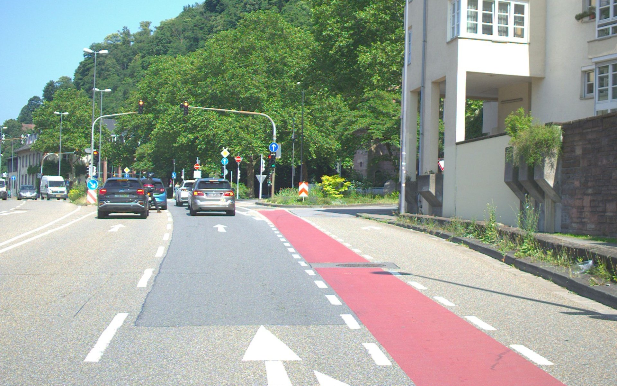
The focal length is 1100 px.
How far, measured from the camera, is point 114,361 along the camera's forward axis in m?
8.99

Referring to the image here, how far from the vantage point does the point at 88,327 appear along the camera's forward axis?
1088 centimetres

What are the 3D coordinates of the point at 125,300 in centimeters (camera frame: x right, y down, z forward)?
(-218, 133, 1328)

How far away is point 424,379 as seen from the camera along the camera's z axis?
8268 millimetres

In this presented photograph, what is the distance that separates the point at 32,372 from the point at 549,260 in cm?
1215

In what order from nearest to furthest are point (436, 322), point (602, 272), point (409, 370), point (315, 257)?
point (409, 370), point (436, 322), point (602, 272), point (315, 257)

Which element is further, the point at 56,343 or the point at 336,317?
the point at 336,317

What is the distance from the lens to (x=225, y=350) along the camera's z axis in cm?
956

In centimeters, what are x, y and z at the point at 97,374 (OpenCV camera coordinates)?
(-159, 140, 836)

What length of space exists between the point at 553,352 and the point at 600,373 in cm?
96

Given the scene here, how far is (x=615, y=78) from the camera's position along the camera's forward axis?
36.7 m

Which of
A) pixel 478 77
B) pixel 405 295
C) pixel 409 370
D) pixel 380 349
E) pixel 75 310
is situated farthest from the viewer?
pixel 478 77

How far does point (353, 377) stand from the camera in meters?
8.39

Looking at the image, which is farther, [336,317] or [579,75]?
[579,75]

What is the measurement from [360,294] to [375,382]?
613cm

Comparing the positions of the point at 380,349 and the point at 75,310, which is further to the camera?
the point at 75,310

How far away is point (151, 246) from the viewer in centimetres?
2408

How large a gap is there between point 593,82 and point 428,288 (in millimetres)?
25565

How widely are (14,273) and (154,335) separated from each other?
23.6 feet

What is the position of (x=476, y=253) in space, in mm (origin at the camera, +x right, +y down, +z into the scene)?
(3559, 1333, 23075)

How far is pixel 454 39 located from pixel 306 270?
24.9 m

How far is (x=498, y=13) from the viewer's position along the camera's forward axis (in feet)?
132

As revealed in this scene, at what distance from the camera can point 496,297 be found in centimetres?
1408
